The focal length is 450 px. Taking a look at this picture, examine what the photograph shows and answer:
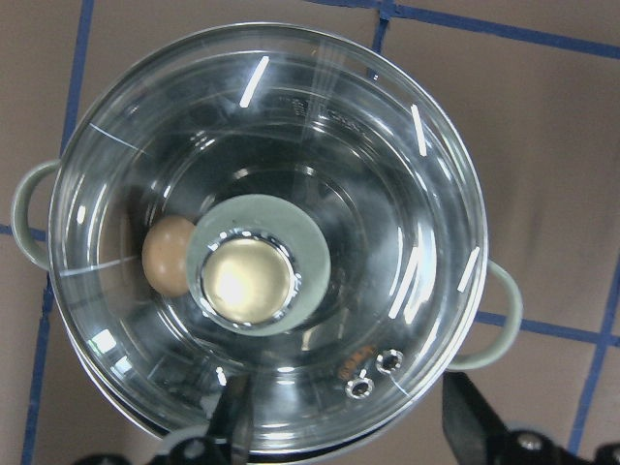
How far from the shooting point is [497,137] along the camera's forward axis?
0.374 meters

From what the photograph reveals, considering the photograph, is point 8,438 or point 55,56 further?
point 8,438

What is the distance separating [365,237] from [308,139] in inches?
3.27

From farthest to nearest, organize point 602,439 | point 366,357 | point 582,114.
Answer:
1. point 602,439
2. point 582,114
3. point 366,357

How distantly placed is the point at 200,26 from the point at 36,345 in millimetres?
313

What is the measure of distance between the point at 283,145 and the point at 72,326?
177 mm

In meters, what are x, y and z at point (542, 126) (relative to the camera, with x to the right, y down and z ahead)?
(0.190, -0.088, 0.372)

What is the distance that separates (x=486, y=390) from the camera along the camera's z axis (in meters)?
0.395

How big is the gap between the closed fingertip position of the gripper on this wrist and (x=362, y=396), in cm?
12.2

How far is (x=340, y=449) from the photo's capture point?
0.259 metres

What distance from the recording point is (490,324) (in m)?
0.389

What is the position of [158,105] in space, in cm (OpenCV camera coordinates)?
(-8.8, -7.3, 25.8)

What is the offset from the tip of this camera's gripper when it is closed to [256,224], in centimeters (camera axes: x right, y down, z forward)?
(-3.6, -6.1, 3.7)

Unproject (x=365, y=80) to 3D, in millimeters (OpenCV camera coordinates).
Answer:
(30, -85, 253)

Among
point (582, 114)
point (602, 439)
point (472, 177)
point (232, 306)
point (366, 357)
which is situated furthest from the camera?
point (602, 439)

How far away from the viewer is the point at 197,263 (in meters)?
0.195

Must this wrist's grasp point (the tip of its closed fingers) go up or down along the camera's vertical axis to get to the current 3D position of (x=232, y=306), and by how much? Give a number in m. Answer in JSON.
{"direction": "up", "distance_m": 0.027}

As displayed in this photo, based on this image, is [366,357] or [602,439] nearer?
[366,357]

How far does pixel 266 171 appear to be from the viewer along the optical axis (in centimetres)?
33.5

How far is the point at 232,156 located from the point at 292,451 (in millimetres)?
199

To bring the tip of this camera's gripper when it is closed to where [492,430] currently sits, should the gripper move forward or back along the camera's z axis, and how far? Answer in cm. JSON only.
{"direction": "back", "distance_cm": 4.5}

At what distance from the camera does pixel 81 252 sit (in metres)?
0.264

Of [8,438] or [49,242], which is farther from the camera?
[8,438]

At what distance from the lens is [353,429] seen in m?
0.262

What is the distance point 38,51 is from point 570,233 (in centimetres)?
47.4

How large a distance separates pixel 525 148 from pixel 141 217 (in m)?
0.306

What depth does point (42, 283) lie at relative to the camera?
39.5 centimetres
